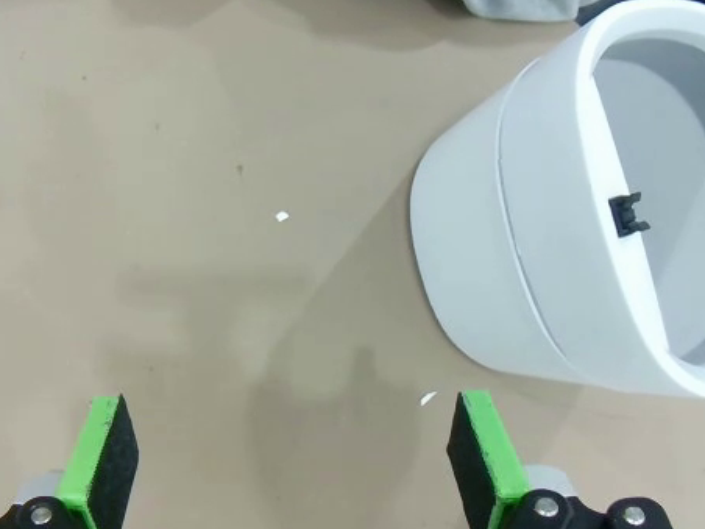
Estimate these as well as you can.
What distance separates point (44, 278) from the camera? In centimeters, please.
Roughly 22.7 cm.
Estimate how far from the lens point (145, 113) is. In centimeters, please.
About 24.5 cm.
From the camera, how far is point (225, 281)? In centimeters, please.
It's roughly 24.7 cm from the lens.
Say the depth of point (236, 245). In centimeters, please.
Somewhere near 25.0 cm.
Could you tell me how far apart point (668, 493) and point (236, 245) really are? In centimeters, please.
Around 29.8 cm.
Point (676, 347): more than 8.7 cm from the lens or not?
Yes.
